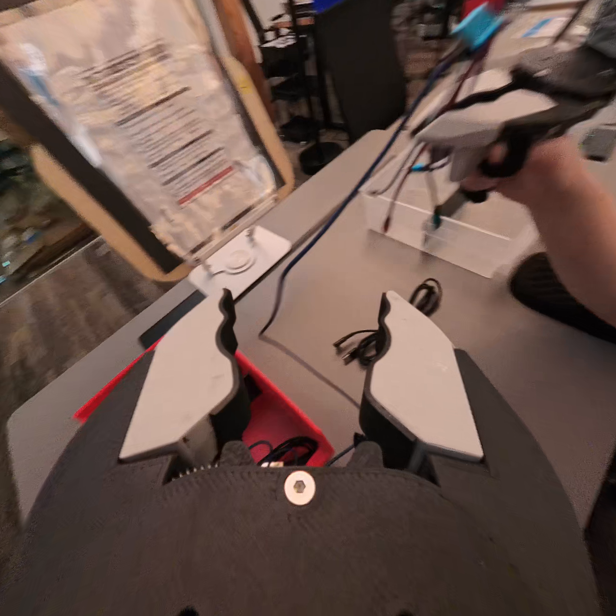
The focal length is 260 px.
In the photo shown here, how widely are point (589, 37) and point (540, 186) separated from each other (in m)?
0.105

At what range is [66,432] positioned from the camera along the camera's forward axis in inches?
18.24

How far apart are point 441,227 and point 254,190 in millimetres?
345

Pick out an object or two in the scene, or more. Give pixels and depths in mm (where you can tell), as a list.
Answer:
- stand (150, 133): 372 mm
- red bin (283, 416)
- hub (480, 23): 137 mm
- grey table (333, 267): 561 mm
- white box (433, 230): 471 mm

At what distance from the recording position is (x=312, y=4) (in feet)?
5.993

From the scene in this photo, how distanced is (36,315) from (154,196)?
2.311m

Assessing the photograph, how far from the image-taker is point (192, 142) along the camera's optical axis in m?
0.407

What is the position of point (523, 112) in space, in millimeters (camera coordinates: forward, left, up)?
(183, -153, 139)

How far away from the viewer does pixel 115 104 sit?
1.121 ft

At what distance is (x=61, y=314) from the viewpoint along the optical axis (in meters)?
1.828

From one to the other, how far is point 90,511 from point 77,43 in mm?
494

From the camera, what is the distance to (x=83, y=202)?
35.3cm

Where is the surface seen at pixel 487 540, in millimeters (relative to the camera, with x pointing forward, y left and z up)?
(43, -30, -39)

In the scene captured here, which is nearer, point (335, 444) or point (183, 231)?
point (335, 444)

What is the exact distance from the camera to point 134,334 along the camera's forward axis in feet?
1.854

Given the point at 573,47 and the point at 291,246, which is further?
the point at 291,246

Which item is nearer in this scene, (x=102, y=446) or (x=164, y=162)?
(x=102, y=446)

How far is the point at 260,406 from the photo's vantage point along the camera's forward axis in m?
0.417
